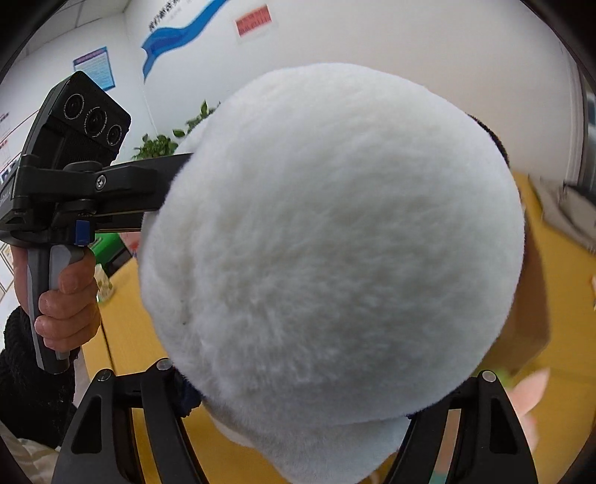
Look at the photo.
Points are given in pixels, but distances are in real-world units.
range the spot at (158, 161) to the spot at (164, 80) - 227 cm
the spot at (164, 80) distance from lens - 136 cm
camera depth of the spot at (251, 66) - 92 cm
distance from camera to the spot at (139, 134) - 168 cm
sensor-to-spot at (133, 152) distance - 174 cm
the spot at (158, 161) depth (from camera) - 7 cm
